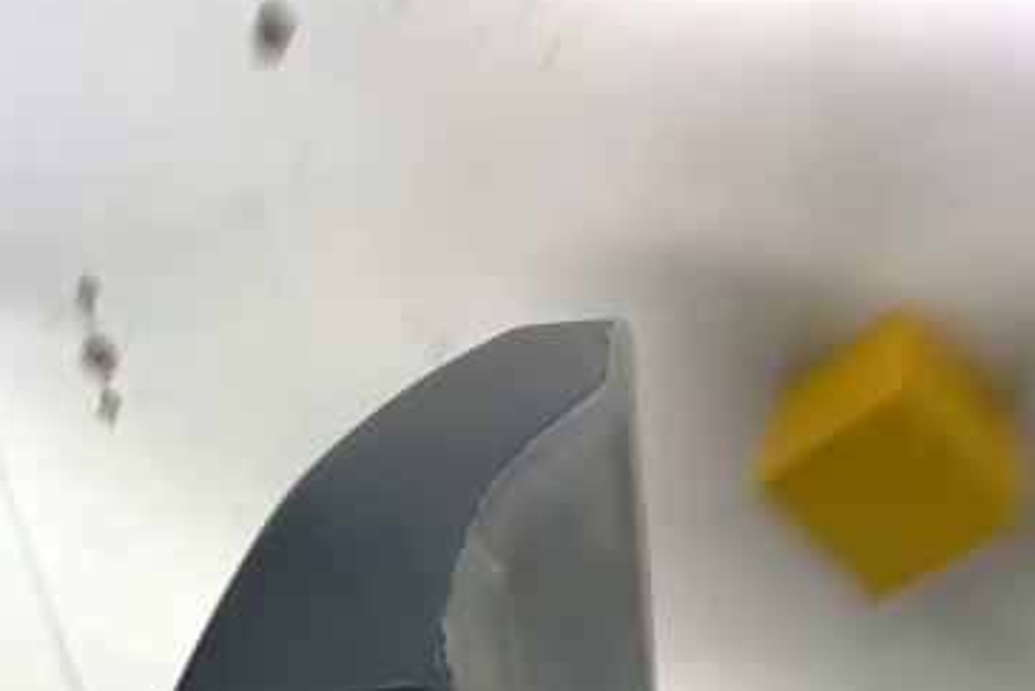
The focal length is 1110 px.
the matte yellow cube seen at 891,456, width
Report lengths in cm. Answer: 5.3 cm
